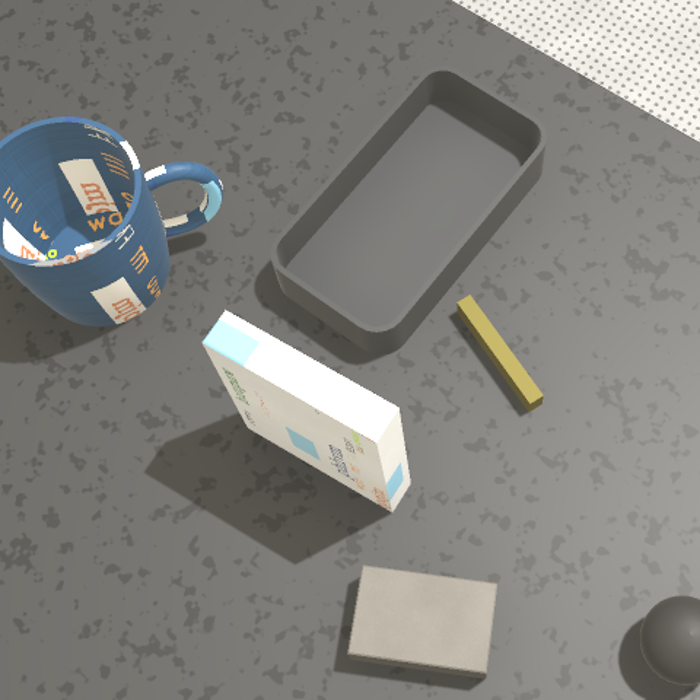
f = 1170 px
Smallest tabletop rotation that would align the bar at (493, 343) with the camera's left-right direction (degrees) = 59°
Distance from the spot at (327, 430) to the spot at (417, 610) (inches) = 4.2 inches
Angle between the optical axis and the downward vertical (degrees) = 23°
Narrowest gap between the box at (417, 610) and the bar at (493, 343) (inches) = 3.9 inches
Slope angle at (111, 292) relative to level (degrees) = 86°
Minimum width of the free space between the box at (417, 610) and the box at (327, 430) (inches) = 1.3 inches
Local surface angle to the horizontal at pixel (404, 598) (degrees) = 0°
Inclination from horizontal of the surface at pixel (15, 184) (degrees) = 88°
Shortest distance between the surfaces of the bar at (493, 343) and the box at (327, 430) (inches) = 3.0 inches
